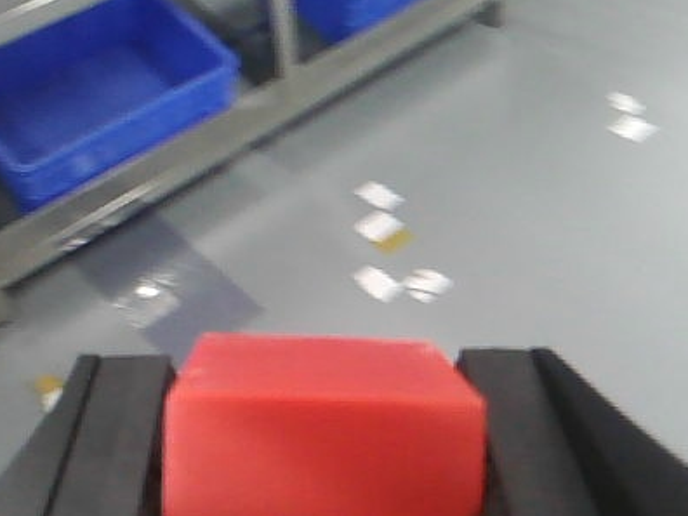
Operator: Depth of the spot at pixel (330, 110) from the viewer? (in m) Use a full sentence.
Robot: The camera is separated from the spot at pixel (330, 110) by 1.70 m.
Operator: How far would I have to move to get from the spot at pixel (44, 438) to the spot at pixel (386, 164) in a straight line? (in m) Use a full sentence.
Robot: The spot at pixel (386, 164) lies at a distance from the spot at pixel (44, 438) of about 1.58 m.
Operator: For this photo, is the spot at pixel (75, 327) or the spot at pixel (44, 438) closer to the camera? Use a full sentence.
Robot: Between the spot at pixel (75, 327) and the spot at pixel (44, 438), the one closer to the camera is the spot at pixel (44, 438).
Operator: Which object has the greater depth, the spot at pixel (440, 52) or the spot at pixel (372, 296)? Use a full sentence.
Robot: Seen from the camera, of the spot at pixel (440, 52) and the spot at pixel (372, 296) the further one is the spot at pixel (440, 52).
